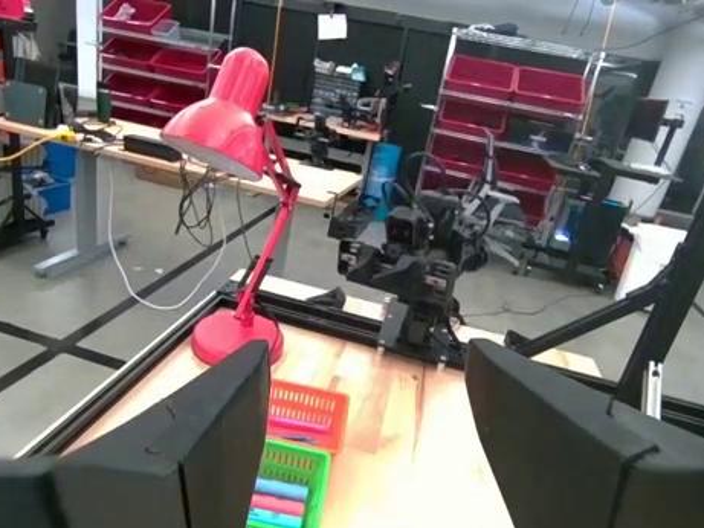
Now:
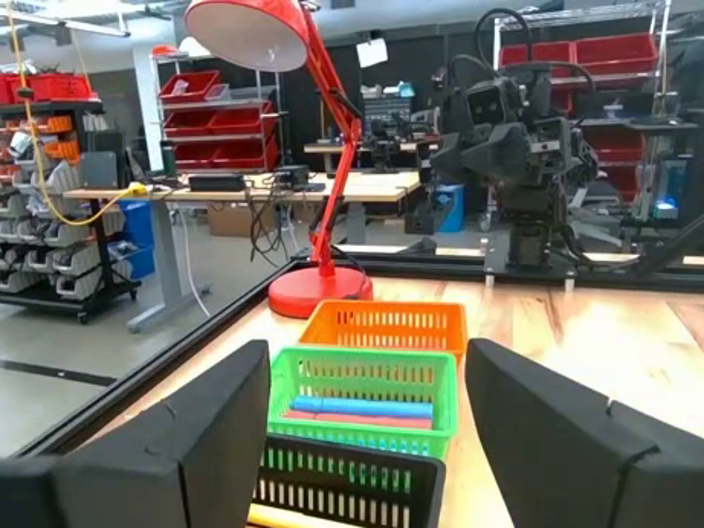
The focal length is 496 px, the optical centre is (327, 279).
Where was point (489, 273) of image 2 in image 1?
[381, 345]
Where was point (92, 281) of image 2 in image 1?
[0, 214]
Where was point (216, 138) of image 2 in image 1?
[156, 76]
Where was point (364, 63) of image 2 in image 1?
[322, 35]
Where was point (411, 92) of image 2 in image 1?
[362, 77]
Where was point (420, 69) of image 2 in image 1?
[376, 55]
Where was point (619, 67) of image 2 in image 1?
[550, 103]
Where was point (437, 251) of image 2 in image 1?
[345, 303]
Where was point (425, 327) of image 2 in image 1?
[317, 406]
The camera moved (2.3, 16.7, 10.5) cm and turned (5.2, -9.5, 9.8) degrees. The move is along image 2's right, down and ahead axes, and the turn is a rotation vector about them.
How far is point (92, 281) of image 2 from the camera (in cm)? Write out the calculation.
Same point in image 1: (0, 214)
Lens distortion: small
Without the rotation = (0, 214) rotated by (-5.2, 9.5, -9.8) degrees = (106, 308)
Disparity in y = 308 - 281 = 27 px
Pixels from centre = 308 - 279 = 29 px
Depth = (focal length * move down - pixels from centre * move ahead) / disparity = (496 * 16.7 - 29 * 10.5) / 27 = (8283.2 - 304.5) / 27 = 7978.7 / 27 = 295.5 cm
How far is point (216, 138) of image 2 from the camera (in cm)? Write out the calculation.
Same point in image 1: (156, 76)
Lens distortion: small
Without the rotation = (156, 76) rotated by (-5.2, 9.5, -9.8) degrees = (221, 157)
Disparity in y = 157 - 138 = 19 px
Pixels from centre = 157 - 279 = -122 px
Depth = (focal length * move down - pixels from centre * move ahead) / disparity = (496 * 16.7 - (-122) * 10.5) / 19 = (8283.2 - (-1281)) / 19 = 9564.2 / 19 = 503.4 cm
